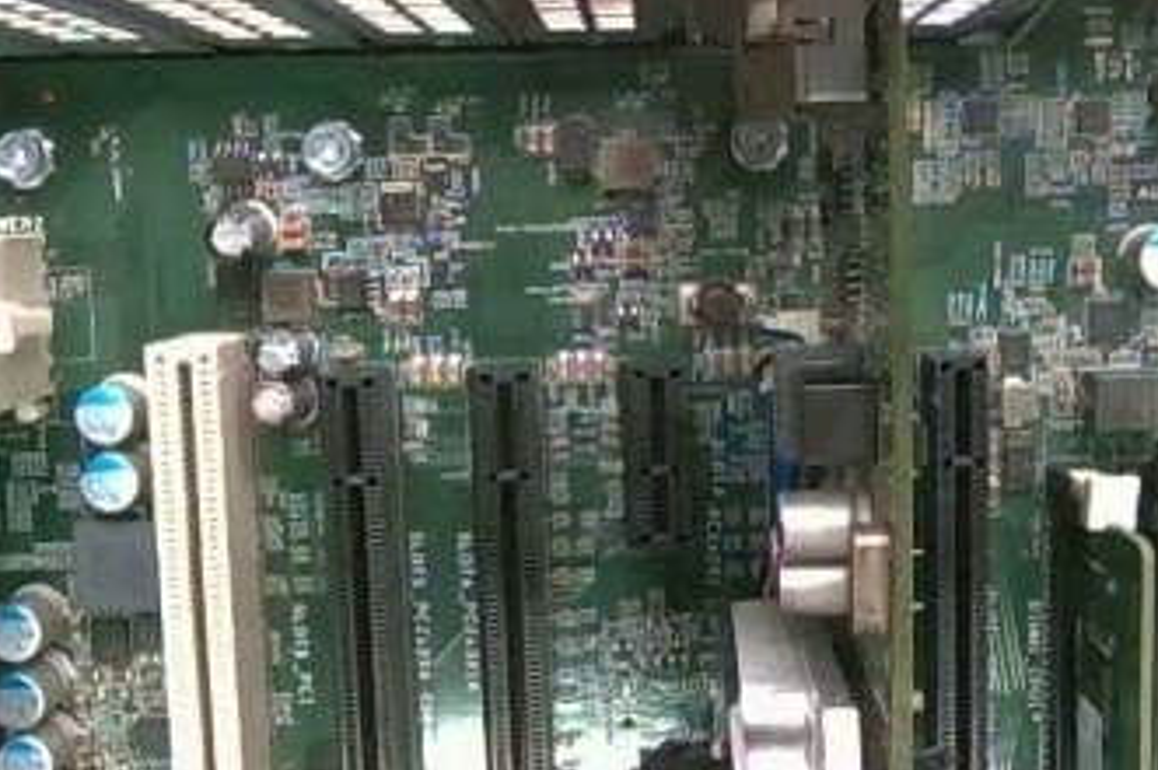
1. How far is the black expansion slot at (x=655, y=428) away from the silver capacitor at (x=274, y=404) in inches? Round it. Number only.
2
